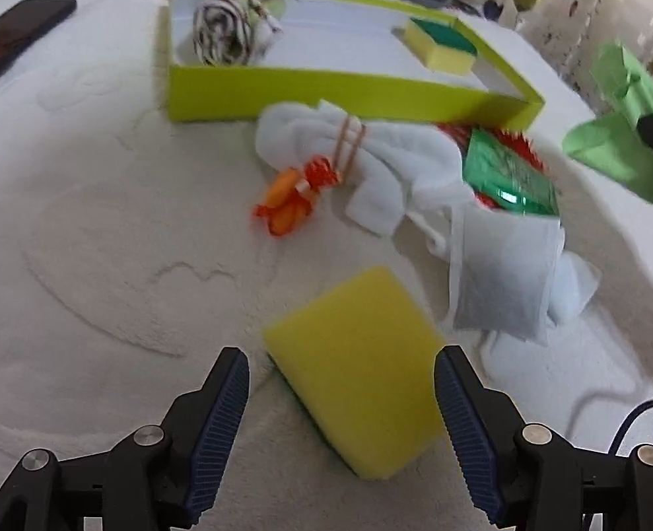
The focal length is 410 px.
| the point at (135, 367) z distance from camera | 0.130 metres. |
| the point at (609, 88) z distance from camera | 0.161 metres. |
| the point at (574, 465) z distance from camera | 0.062 metres. |
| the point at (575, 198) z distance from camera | 0.270 metres. |
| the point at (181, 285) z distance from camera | 0.152 metres. |
